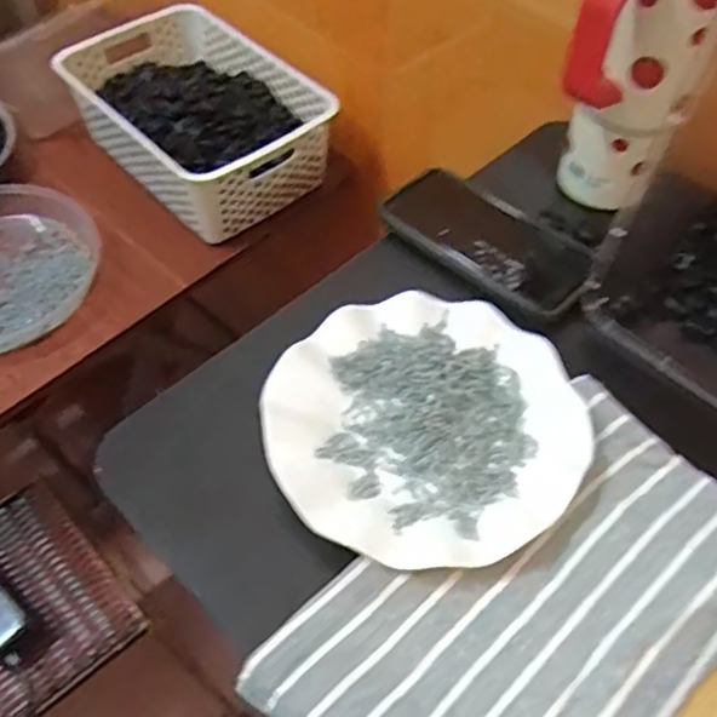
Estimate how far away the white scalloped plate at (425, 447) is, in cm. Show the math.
Endpoints: (260, 430), (593, 430)
Physical size ≈ 19.9 cm
Size in the image = 593 − 260 = 333 px
Focal length ≈ 720 px
Depth = focal length × physical size ÷ size in the image = 720 × 19.9 ÷ 333 = 43.0 cm
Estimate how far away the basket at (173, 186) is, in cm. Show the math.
Endpoints: (112, 29), (298, 199)
Physical size ≈ 30.6 cm
Size in the image = √((298 − 112)² + (199 − 29)²) = 252 px
Depth = focal length × physical size ÷ size in the image = 720 × 30.6 ÷ 252 = 87.4 cm
